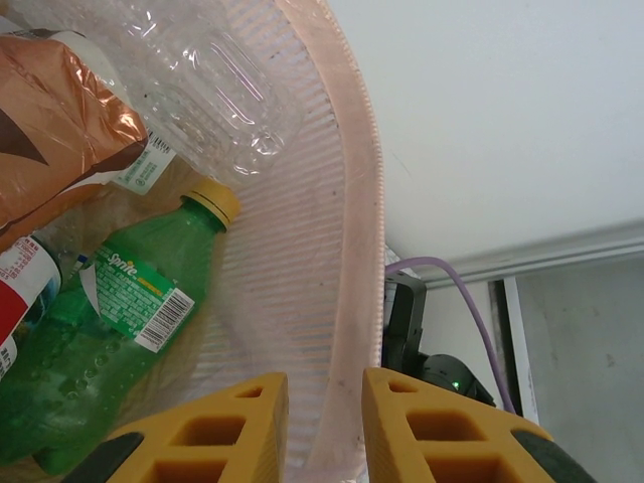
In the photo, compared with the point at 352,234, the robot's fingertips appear lower.
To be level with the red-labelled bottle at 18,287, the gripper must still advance 62 mm.
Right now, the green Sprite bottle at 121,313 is 132 mm from the gripper tips.
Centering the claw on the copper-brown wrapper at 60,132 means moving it 89 mm to the left and 48 mm up.
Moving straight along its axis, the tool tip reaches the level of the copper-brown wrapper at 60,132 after 64 mm.
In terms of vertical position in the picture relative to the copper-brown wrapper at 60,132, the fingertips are further down.
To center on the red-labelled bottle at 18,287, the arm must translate left.
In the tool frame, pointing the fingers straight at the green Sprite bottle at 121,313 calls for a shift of 96 mm to the left and 39 mm down.
